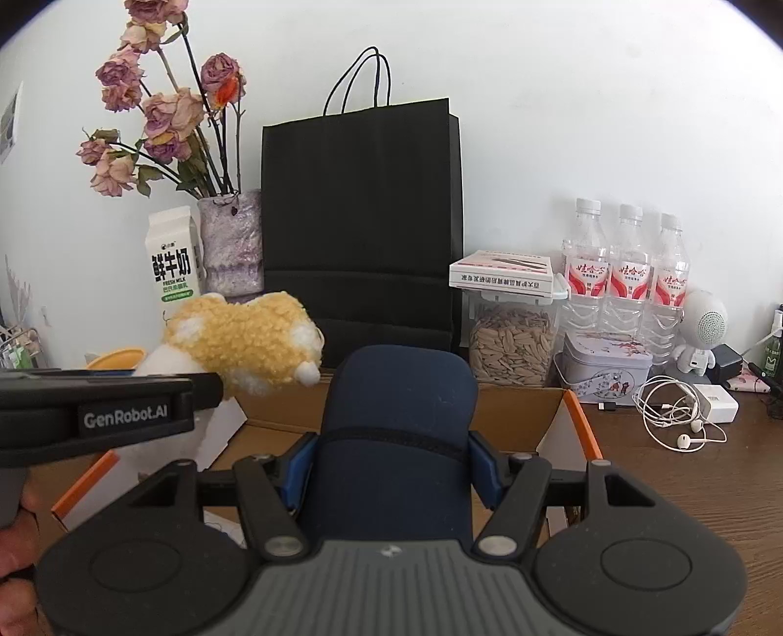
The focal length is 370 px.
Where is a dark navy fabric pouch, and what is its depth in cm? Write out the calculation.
Position in the image: (402, 406)
Edge pixels: (318, 440), (468, 447)
Apparent size = sqrt((468 - 318)^2 + (447 - 440)^2) = 150 px
True size: about 5.3 cm
Depth = focal length * true size / apparent size = 370 * 5.3 / 150 = 13.1 cm
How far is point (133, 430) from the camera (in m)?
0.09
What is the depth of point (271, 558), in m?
0.05
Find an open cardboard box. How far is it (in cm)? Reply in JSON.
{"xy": [519, 421], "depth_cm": 29.1}
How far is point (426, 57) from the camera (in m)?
0.38
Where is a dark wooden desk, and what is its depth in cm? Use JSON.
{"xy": [685, 489], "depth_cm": 23.1}
